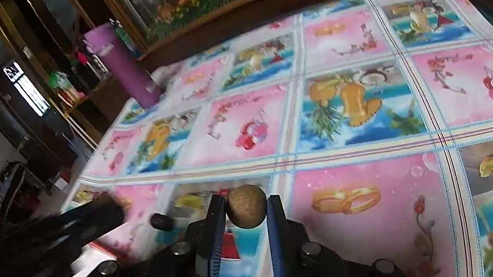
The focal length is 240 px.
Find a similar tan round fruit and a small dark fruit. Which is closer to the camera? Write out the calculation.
Similar tan round fruit: pixel (246, 205), depth ≈ 11.4 cm
Small dark fruit: pixel (162, 222), depth ≈ 23.0 cm
Depths: 11.4 < 23.0
Closer: similar tan round fruit
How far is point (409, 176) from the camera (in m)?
0.152
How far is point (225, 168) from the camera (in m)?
0.256
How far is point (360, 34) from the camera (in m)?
0.313
